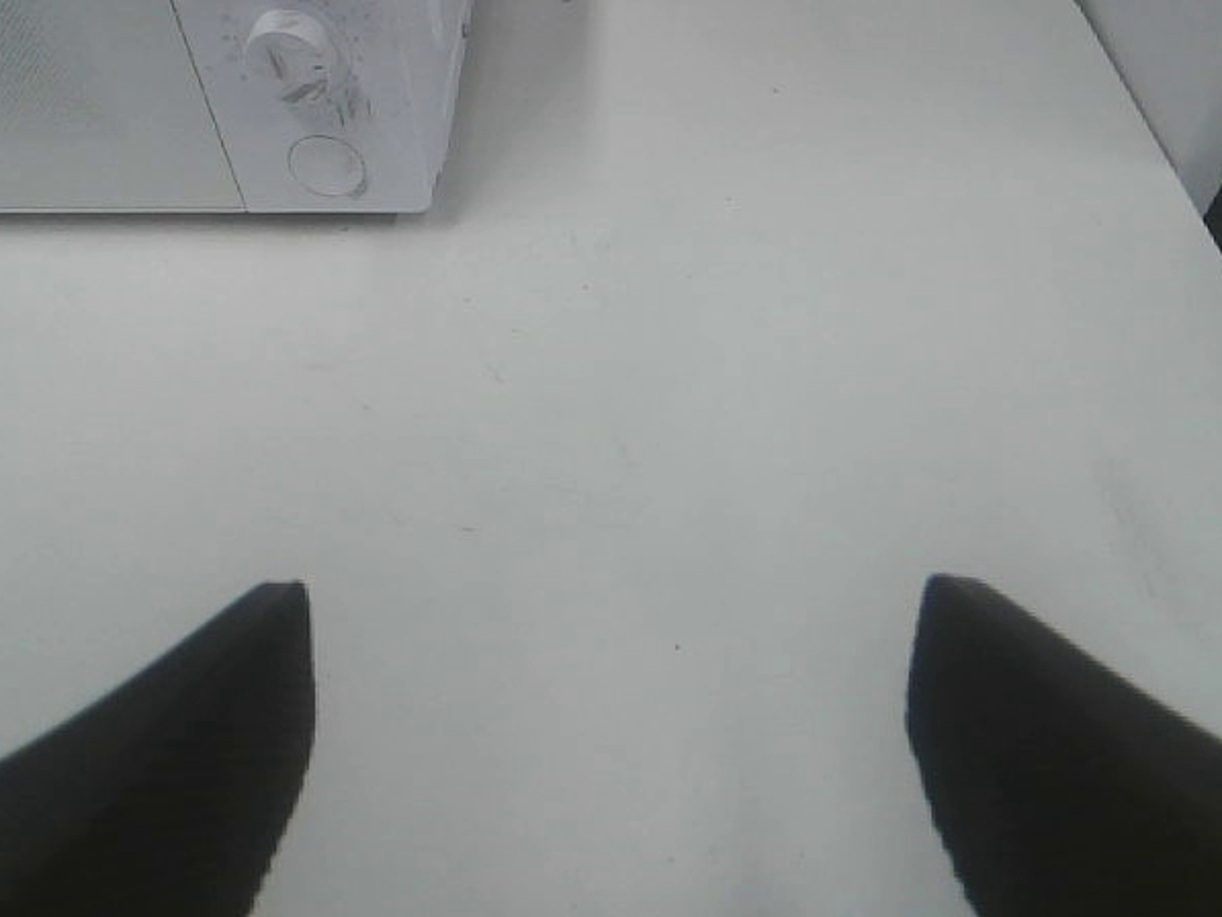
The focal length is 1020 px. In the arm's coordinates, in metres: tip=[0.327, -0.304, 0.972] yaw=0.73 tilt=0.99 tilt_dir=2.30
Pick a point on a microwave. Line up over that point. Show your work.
Microwave: at (201, 66)
Where the gripper would land: below the image
Offset right in the image: about -0.174 m
Offset up in the image: about 0.341 m
Image right, in the arm's axes = (cos(yaw), sin(yaw)) = (cos(0.73), sin(0.73)) = (0.745, 0.667)
Image up, in the arm's axes = (-sin(yaw), cos(yaw)) = (-0.667, 0.745)
Move = offset right * image right + offset up * image up = -0.174 * (0.745, 0.667) + 0.341 * (-0.667, 0.745) = (-0.357, 0.138) m
Goal = tip + move = (0.327, -0.304) + (-0.357, 0.138) = (-0.030, -0.166) m
Length of the move = sqrt((-0.357)^2 + 0.138^2) = 0.383 m
Lined up to begin with (within 0.02 m)? 0.383 >= 0.02, so no
